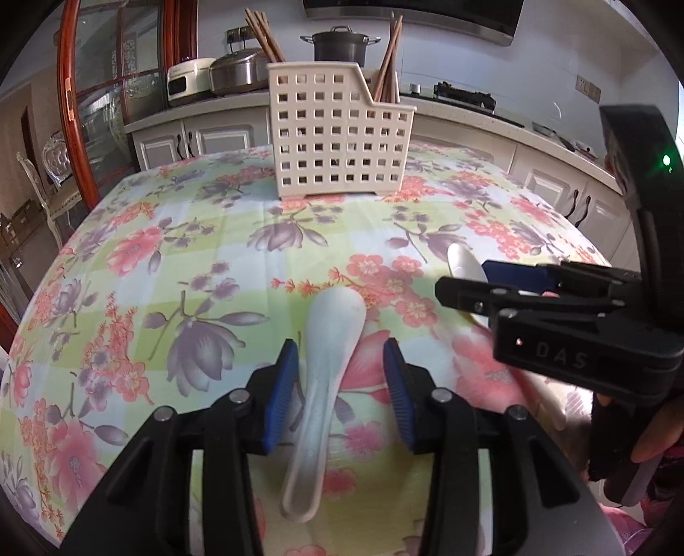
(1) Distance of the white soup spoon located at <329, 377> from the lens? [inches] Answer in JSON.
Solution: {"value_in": 5.2}
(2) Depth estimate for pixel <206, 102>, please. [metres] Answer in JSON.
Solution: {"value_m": 0.655}
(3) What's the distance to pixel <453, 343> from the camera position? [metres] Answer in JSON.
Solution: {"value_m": 0.156}
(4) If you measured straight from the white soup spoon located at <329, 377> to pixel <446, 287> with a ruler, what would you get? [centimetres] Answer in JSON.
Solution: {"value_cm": 8.2}
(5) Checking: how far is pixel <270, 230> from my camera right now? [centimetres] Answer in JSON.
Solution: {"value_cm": 23.5}
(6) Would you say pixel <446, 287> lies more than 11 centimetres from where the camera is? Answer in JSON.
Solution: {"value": true}
